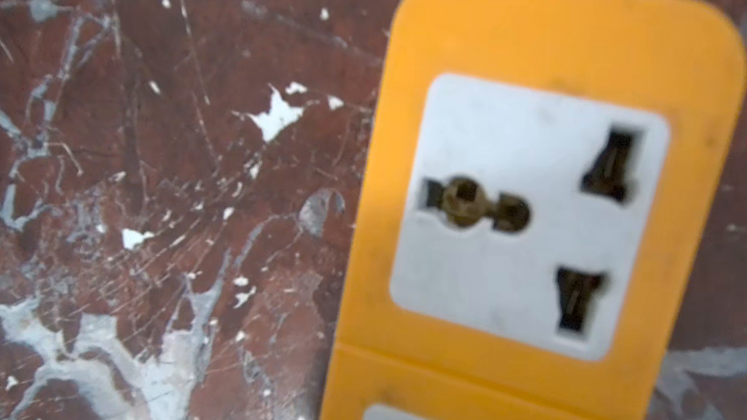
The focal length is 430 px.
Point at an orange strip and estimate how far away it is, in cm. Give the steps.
Pixel: (543, 28)
Edges: (344, 287), (667, 346)
Span in pixels = sqrt((667 - 344)^2 + (346 - 287)^2) = 328 px
Physical span: about 4.9 cm
Distance = focal length * physical span / span in pixels = 430 * 4.9 / 328 = 6.4 cm
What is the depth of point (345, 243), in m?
0.10
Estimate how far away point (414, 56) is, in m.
0.06
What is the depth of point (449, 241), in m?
0.07
